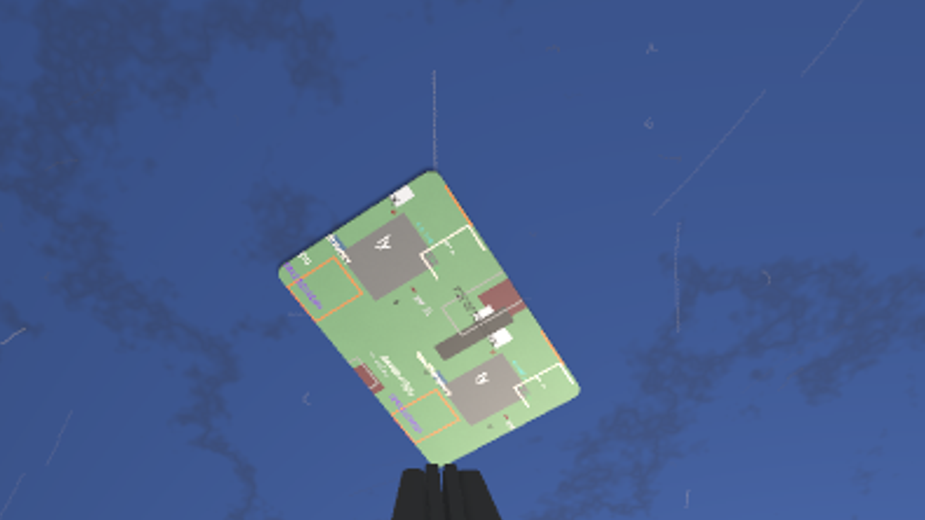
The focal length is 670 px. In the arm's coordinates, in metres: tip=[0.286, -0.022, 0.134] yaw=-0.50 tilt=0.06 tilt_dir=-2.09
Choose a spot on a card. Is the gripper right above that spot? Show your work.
Card: at (429, 322)
Spot straight below the gripper: (417, 276)
Gap right in the picture ~ 0.003 m
Gap up in the picture ~ -0.014 m
Picture right, in the arm's axes = (cos(yaw), sin(yaw)) = (cos(-0.50), sin(-0.50)) = (0.878, -0.479)
Picture up, in the arm's axes = (-sin(yaw), cos(yaw)) = (0.479, 0.878)
Move = gap right * picture right + gap up * picture up = 0.003 * (0.878, -0.479) + (-0.014) * (0.479, 0.878) = (-0.004, -0.014) m
New position = tip + move = (0.286, -0.022) + (-0.004, -0.014) = (0.282, -0.036) m
Length of the move = sqrt((-0.004)**2 + (-0.014)**2) = 0.015 m
Lined up (within 0.02 m)? 0.015 < 0.02, so yes
